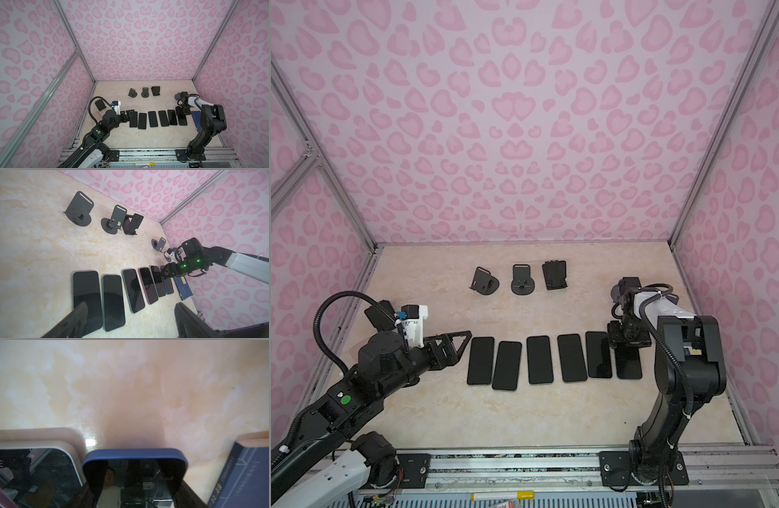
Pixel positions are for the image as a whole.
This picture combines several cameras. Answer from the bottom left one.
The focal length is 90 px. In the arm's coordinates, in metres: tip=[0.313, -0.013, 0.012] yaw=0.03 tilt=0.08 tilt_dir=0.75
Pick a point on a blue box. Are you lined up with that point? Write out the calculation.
Blue box: at (238, 478)
Where the gripper would land: (132, 473)
Offset right in the picture: about 0.110 m
Offset up in the picture: about -0.003 m
Picture right, in the arm's axes = (cos(yaw), sin(yaw)) = (cos(0.03), sin(0.03)) = (1.000, 0.030)
Picture up, in the arm's axes = (-sin(yaw), cos(yaw)) = (-0.030, 1.000)
Move = offset right * picture right + offset up * picture up = 0.110 * (1.000, 0.030) + (-0.003) * (-0.030, 1.000) = (0.110, 0.000) m
Goal = tip + move = (0.313, -0.013) + (0.110, 0.000) = (0.423, -0.013) m
Distance to move = sqrt(0.110^2 + 0.000^2) = 0.110 m
Lined up (within 0.02 m)? 0.110 >= 0.02, so no
